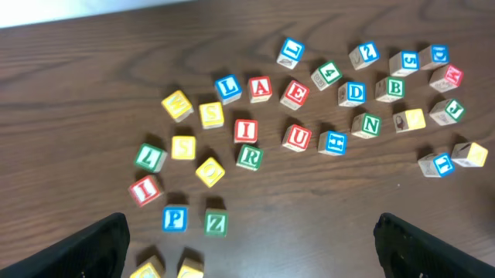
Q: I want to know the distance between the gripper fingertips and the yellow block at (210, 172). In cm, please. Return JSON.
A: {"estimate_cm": 25.0}
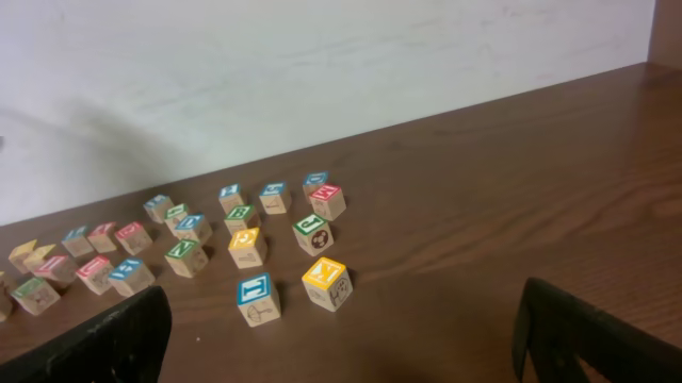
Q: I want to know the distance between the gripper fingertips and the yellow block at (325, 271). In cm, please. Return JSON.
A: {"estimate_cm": 21.0}
